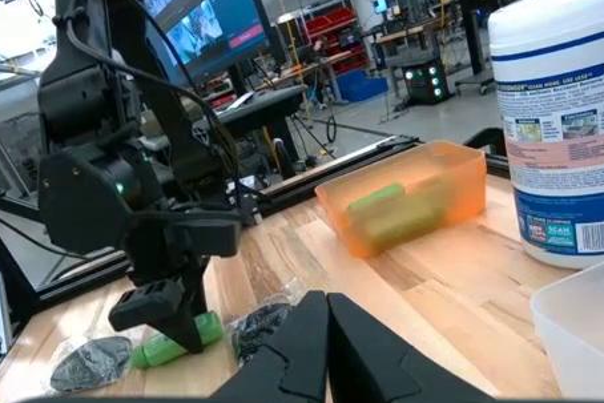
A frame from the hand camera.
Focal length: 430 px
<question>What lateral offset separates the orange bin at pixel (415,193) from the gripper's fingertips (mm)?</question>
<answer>Right by 132 millimetres</answer>
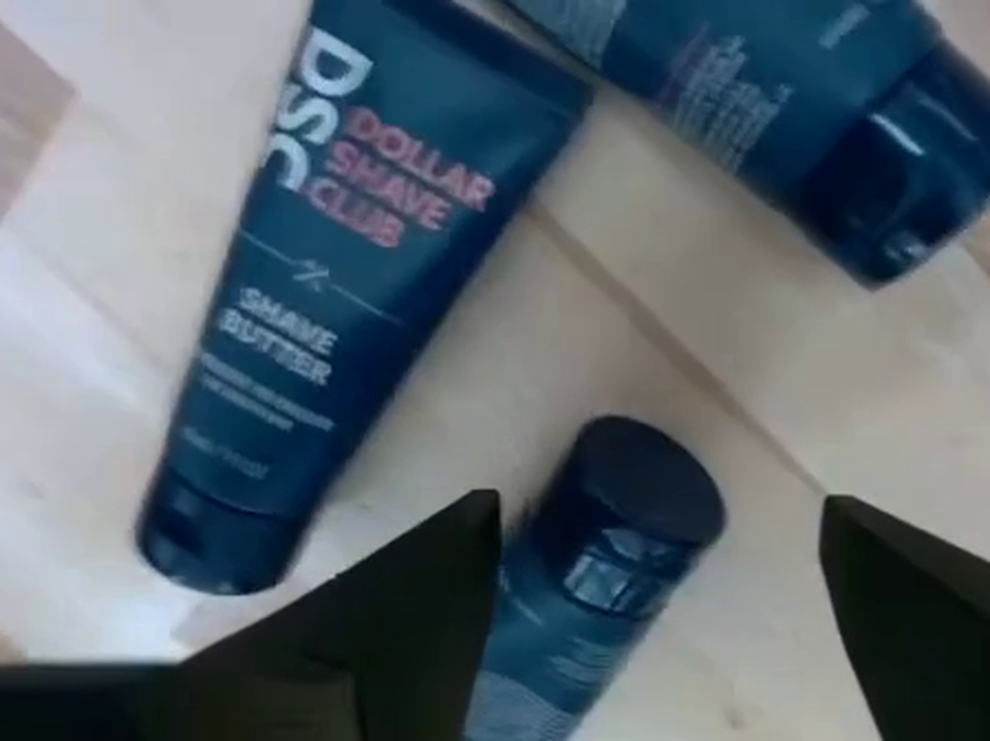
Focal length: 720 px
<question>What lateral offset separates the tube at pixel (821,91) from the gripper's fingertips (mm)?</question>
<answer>Right by 16 millimetres</answer>
